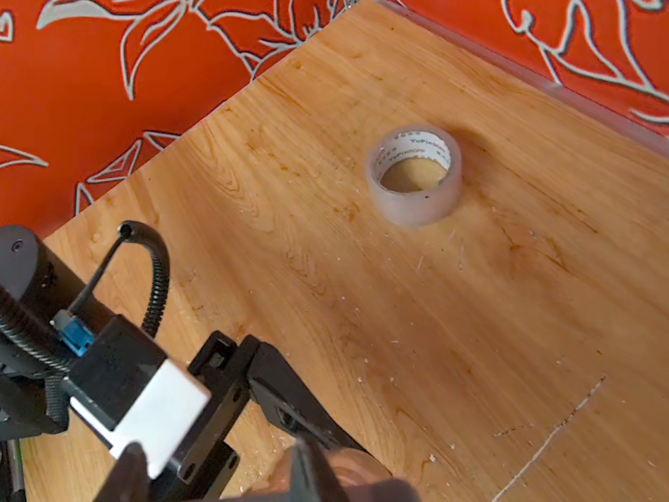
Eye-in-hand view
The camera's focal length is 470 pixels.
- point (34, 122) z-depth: 58.4 centimetres.
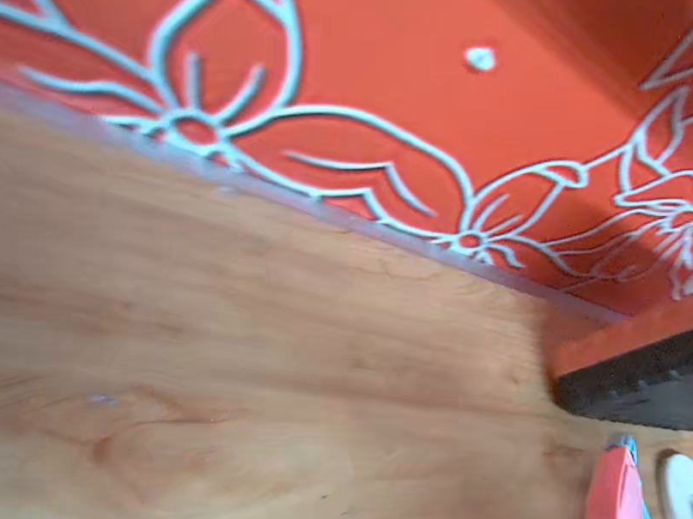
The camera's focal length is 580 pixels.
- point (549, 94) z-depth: 39.0 centimetres.
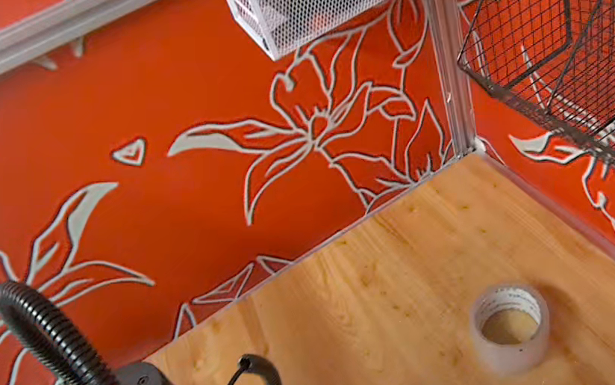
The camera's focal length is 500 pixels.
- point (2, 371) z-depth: 79.2 centimetres.
